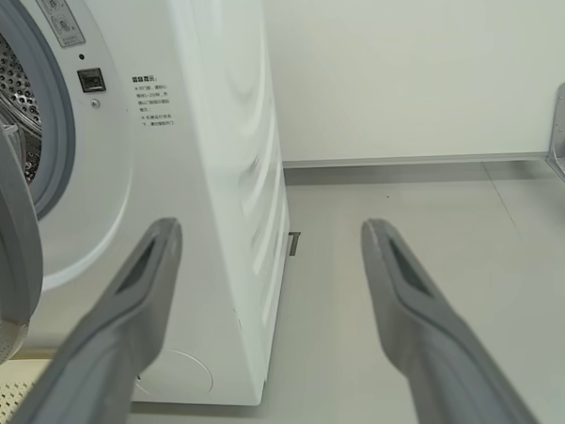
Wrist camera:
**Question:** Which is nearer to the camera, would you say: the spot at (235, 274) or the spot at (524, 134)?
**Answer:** the spot at (235, 274)

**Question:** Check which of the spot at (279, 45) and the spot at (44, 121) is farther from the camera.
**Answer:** the spot at (279, 45)

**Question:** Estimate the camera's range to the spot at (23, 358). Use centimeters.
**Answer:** 54.5cm

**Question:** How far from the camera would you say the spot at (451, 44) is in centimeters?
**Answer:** 90.5cm

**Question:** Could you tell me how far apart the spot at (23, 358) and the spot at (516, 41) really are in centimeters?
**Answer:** 97.5cm

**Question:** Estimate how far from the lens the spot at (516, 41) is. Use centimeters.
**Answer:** 89.6cm

